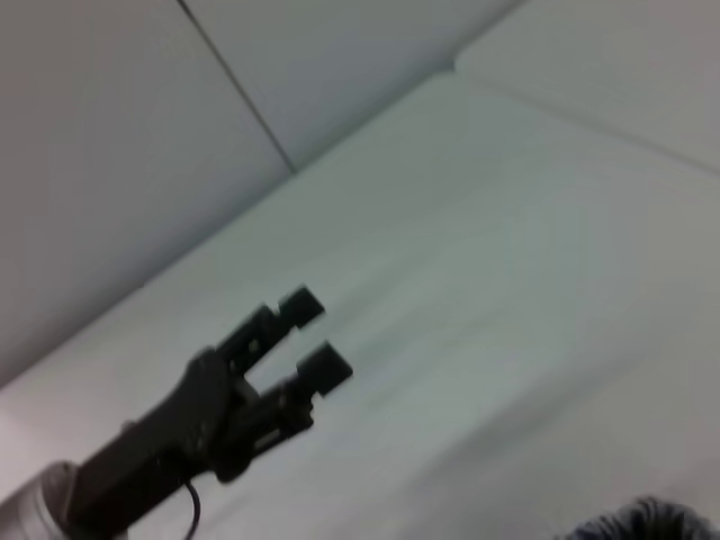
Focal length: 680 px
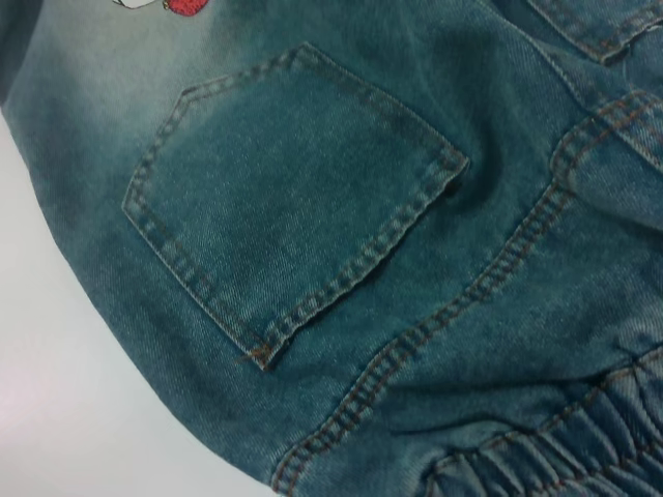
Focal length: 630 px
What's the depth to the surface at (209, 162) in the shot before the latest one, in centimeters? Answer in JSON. {"estimate_cm": 67.1}
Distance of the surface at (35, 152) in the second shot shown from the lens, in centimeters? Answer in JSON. {"estimate_cm": 32.6}
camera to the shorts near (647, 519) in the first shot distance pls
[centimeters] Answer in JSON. {"estimate_cm": 32.2}
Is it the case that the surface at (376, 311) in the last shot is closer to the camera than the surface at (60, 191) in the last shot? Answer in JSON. {"estimate": true}
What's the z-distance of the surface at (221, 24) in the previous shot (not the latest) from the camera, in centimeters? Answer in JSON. {"estimate_cm": 61.2}
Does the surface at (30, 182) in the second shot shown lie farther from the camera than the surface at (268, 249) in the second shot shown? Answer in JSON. {"estimate": true}
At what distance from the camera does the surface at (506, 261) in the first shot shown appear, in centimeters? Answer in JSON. {"estimate_cm": 48.2}
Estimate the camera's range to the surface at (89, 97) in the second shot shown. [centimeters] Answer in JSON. {"estimate_cm": 32.5}
